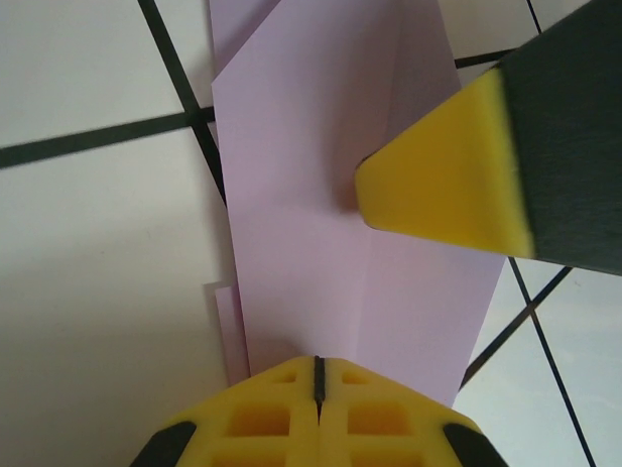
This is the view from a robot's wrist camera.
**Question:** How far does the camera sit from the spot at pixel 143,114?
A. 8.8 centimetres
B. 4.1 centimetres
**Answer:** A

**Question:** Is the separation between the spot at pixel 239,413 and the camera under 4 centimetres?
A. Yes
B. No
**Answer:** B

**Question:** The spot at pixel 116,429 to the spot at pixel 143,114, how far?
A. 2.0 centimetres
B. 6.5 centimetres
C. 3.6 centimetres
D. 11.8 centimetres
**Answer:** B

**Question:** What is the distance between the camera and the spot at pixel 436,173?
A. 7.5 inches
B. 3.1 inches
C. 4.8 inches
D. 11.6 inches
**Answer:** B

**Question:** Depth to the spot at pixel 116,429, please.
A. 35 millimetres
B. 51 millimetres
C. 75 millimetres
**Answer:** C

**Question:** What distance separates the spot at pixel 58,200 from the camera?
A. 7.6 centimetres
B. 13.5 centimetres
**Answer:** A

